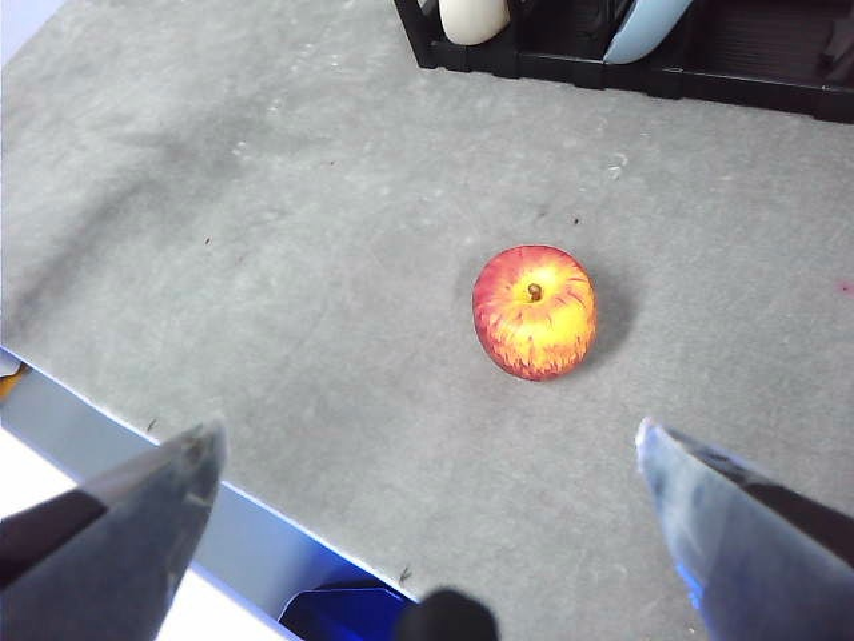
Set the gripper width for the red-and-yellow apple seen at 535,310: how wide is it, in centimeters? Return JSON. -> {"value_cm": 6.6}
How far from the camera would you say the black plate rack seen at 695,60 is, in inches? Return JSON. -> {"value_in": 16.9}
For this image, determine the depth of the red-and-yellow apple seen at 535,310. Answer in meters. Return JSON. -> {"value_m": 0.315}
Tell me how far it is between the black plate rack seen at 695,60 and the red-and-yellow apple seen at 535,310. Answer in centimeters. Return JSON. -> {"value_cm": 25.0}
